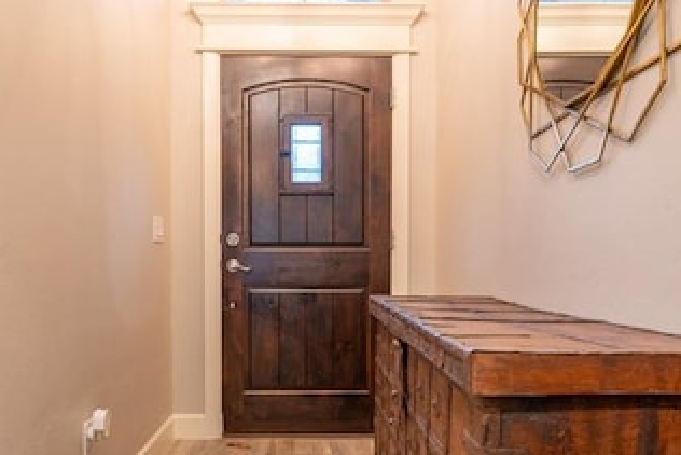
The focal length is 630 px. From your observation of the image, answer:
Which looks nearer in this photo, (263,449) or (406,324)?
(406,324)

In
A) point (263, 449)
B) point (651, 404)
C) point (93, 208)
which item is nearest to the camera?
point (651, 404)

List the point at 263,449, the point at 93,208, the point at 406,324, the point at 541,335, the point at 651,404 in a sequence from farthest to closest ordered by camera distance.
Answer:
the point at 263,449
the point at 93,208
the point at 406,324
the point at 541,335
the point at 651,404

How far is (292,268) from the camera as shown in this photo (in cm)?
329

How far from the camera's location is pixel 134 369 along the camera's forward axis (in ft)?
8.16

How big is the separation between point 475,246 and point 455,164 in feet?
1.73

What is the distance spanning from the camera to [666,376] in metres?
0.89

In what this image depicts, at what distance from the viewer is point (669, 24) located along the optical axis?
118 centimetres

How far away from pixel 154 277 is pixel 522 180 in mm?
1735

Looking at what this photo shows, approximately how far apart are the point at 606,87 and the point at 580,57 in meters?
0.15

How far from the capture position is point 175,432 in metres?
3.14

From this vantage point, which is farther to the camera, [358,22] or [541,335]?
[358,22]

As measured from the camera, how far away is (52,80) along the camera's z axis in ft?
5.67

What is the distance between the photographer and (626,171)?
1325 mm

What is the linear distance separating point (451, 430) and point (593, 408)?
266mm

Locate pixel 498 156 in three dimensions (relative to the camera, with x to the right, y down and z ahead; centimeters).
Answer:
(53, -23, 220)

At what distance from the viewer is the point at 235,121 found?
330 cm

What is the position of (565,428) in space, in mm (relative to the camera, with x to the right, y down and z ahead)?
(320, 290, 893)

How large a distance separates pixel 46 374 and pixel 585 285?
4.58 feet

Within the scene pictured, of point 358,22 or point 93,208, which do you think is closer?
point 93,208

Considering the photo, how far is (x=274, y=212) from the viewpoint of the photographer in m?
3.30

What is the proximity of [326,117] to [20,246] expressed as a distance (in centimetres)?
208

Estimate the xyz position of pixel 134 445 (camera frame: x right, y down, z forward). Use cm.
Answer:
(-84, 89, 244)
